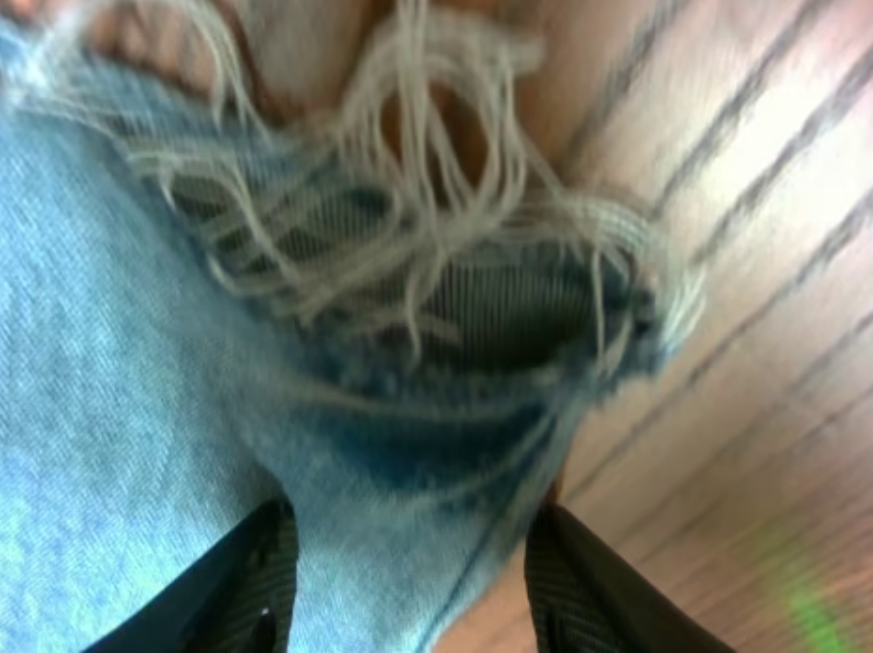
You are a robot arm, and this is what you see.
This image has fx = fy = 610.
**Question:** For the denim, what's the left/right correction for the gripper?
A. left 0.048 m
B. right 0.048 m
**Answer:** A

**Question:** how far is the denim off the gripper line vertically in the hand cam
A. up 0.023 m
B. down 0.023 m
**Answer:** A

